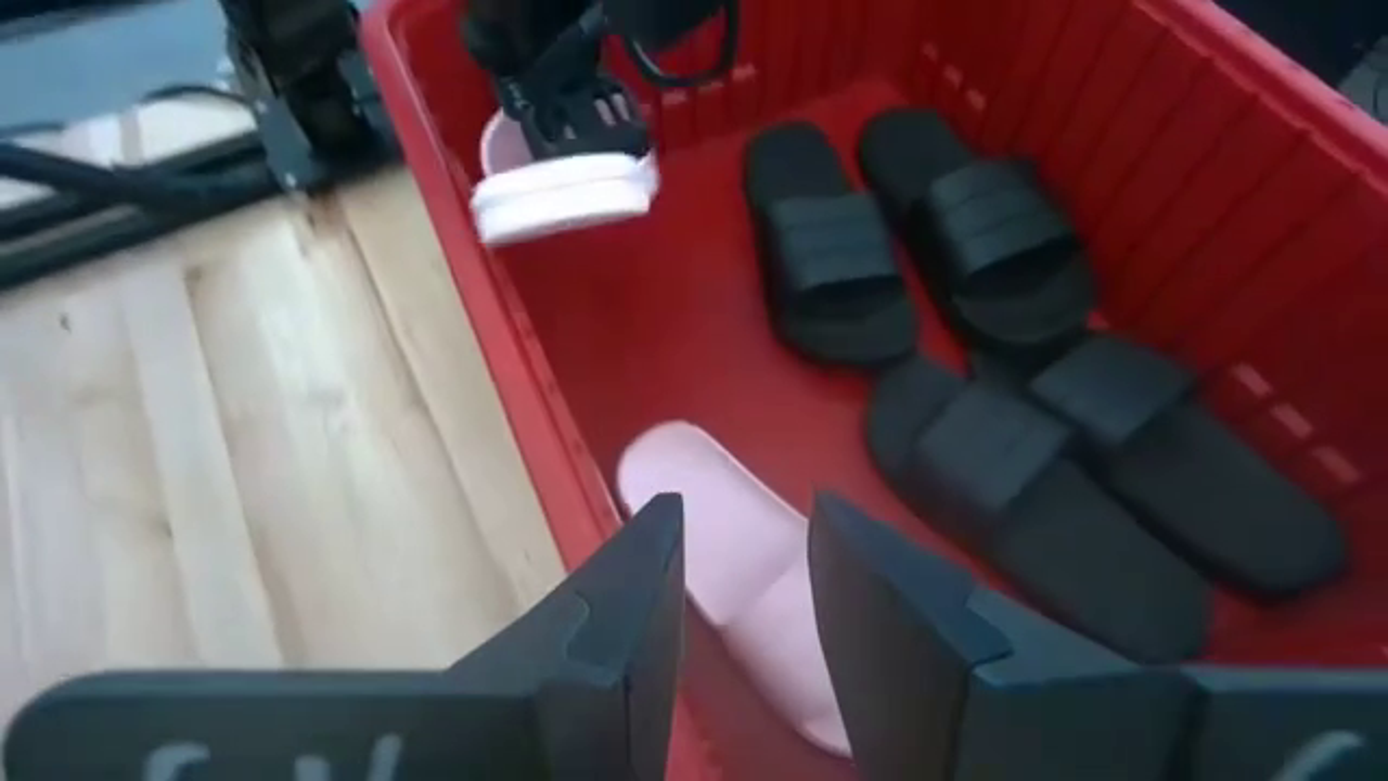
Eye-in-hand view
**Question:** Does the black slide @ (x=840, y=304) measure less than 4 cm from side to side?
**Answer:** No

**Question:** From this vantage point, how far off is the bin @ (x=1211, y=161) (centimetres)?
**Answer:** 40.7 cm

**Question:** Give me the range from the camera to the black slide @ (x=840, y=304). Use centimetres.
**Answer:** 49.9 cm

